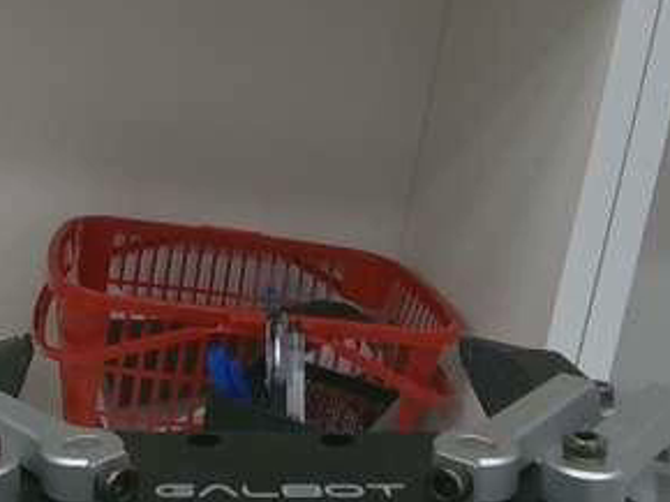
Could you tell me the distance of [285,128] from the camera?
641mm

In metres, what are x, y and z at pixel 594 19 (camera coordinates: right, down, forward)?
(0.126, -0.114, 0.452)

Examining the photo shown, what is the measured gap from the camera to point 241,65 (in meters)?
0.621

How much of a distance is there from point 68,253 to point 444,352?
9.67 inches

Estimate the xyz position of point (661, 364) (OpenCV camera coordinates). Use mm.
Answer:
(255, 87, 771)

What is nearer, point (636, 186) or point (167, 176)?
point (636, 186)

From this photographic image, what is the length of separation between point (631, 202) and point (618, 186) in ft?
0.035

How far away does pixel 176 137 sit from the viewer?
0.625 meters

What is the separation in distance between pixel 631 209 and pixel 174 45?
316mm

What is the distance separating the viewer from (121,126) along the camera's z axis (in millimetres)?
613

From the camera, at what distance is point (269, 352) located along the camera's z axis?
45.2 centimetres

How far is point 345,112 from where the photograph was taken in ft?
2.127

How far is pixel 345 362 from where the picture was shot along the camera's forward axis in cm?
50.7

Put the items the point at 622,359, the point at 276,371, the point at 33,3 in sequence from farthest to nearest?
the point at 622,359 > the point at 33,3 > the point at 276,371

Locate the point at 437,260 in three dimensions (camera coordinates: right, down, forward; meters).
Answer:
(0.065, 0.005, 0.613)

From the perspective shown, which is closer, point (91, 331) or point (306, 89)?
point (91, 331)

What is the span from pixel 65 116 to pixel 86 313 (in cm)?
18.7

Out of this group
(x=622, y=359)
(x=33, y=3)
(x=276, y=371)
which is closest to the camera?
(x=276, y=371)

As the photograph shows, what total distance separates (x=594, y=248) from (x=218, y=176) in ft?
0.917

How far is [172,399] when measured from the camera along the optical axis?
1.643 ft

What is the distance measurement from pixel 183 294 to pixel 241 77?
0.161 m

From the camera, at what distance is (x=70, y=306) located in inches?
18.79

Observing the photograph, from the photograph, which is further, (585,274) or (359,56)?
(359,56)
